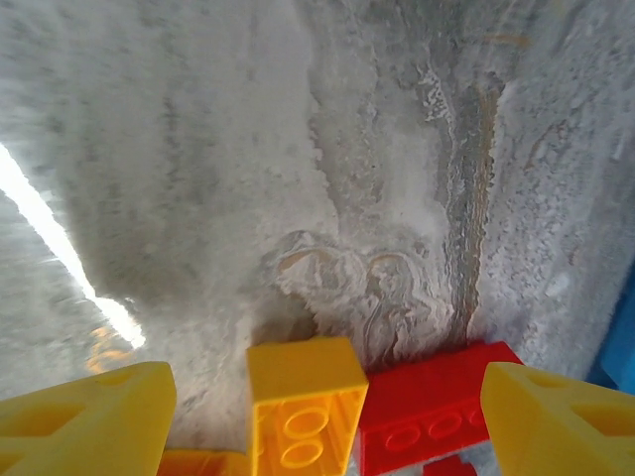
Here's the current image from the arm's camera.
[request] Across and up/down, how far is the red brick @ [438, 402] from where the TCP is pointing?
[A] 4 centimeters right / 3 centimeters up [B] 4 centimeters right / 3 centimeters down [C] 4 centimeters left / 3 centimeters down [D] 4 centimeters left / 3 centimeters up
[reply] B
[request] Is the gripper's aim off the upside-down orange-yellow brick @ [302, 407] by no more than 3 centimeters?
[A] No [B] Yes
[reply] B
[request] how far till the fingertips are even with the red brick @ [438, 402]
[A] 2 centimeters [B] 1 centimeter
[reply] A
